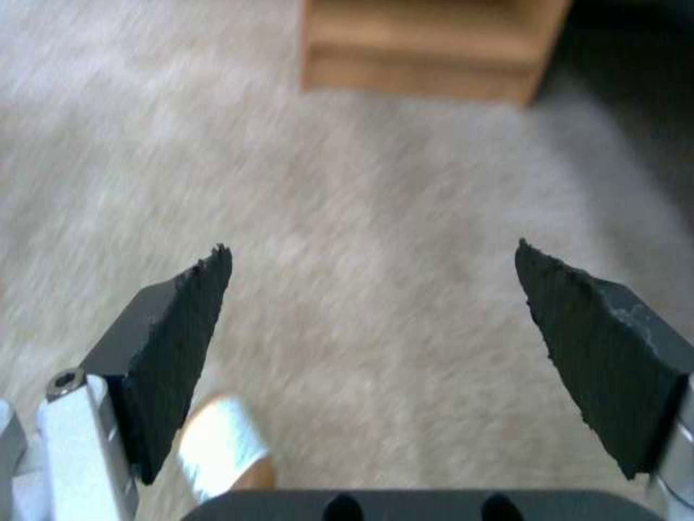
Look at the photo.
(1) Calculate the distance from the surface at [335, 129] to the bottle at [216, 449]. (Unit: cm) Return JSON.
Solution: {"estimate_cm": 40.4}
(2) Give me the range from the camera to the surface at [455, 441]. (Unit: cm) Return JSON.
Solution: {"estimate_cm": 32.2}
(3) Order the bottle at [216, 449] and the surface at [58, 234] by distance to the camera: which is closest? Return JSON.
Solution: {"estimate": "bottle at [216, 449]"}
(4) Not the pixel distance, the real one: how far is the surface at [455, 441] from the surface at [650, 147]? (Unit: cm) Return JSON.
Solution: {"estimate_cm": 58.5}
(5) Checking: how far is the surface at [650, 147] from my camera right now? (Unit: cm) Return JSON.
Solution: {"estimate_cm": 61.4}
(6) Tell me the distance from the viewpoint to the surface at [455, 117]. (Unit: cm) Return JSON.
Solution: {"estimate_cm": 60.5}
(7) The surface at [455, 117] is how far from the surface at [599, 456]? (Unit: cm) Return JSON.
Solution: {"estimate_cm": 42.7}
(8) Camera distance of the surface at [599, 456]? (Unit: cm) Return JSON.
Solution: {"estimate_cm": 32.8}
